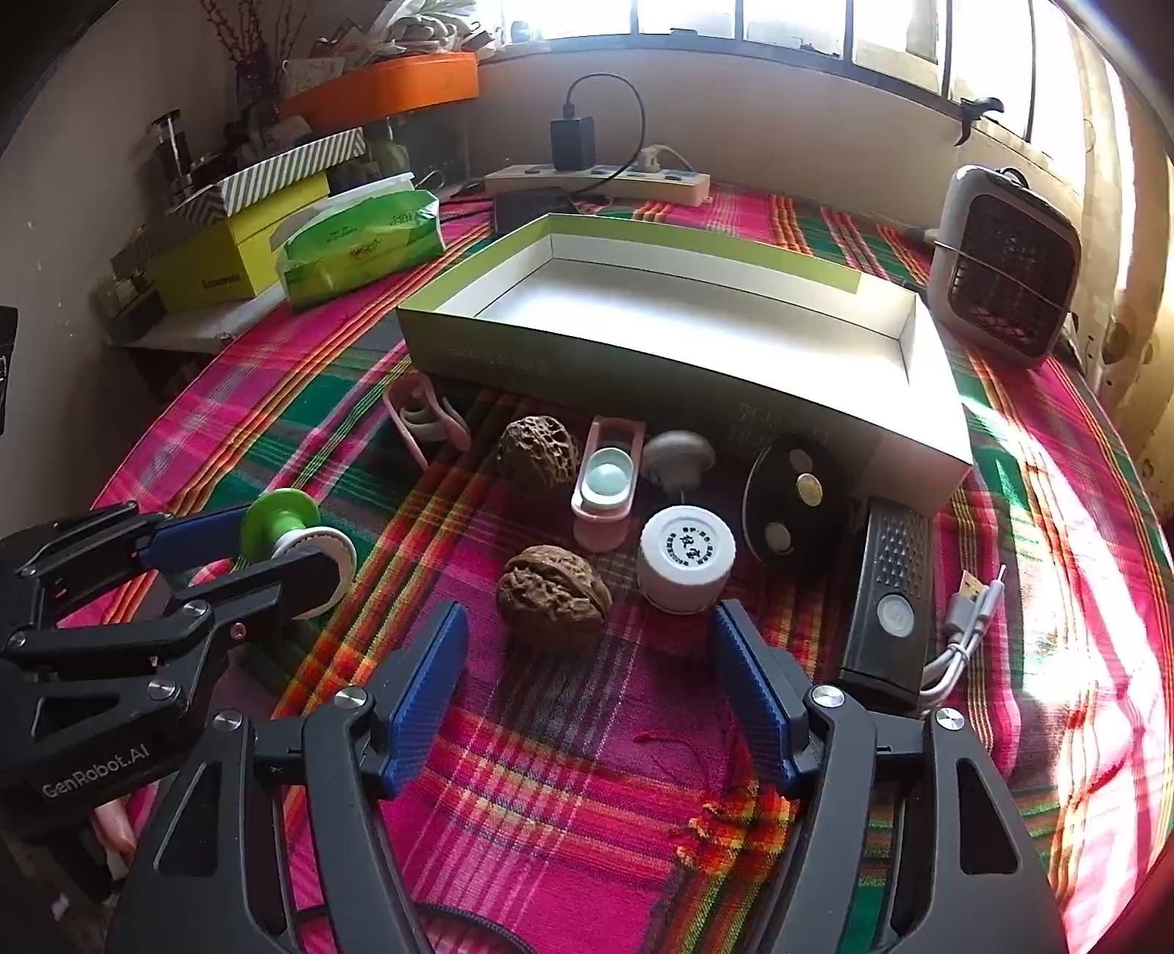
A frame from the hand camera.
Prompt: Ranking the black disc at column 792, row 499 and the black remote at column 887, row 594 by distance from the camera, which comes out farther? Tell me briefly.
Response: I think the black disc.

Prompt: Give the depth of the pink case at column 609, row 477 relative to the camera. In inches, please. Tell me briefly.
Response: 5.2 in.

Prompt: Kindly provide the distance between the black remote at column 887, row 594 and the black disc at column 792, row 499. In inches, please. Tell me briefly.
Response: approx 1.6 in

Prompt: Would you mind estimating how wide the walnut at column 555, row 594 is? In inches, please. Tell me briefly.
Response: Somewhere near 1.2 in.

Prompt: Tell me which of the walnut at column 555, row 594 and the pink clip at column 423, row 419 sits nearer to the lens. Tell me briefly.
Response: The walnut is nearer.

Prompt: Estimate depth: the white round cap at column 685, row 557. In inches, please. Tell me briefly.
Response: Estimated at 4.6 in.

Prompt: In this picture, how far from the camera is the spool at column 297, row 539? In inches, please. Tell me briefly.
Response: 4.5 in from the camera.

